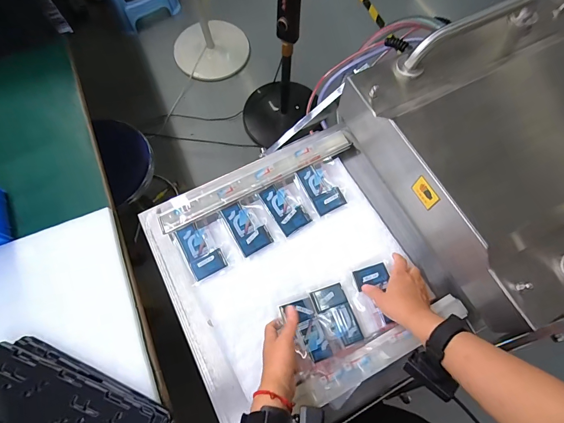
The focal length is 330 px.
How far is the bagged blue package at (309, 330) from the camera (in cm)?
56.4
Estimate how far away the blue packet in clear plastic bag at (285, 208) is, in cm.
66.1
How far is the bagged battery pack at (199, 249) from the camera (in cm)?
62.8
